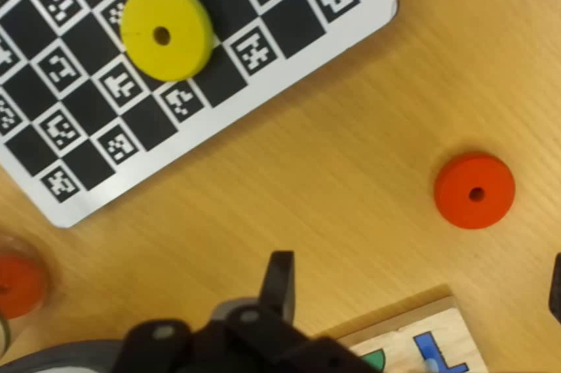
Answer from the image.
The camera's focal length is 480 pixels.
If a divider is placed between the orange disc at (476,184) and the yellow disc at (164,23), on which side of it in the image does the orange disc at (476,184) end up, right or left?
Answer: right
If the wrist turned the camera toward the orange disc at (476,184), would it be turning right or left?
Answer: right
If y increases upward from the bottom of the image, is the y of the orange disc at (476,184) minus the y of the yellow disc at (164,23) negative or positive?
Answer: negative
